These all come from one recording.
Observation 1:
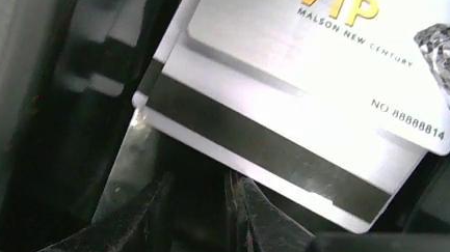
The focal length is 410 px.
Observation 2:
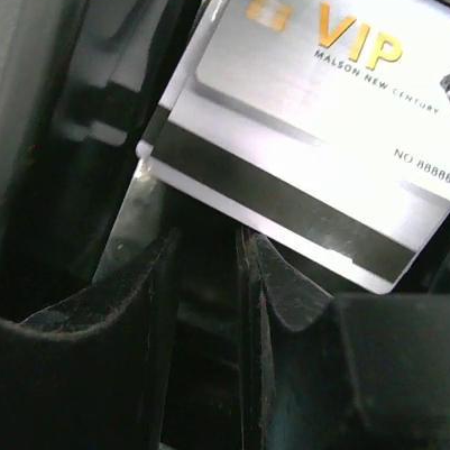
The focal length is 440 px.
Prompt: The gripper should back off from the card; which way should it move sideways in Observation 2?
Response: left

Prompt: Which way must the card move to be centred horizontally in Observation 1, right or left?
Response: left

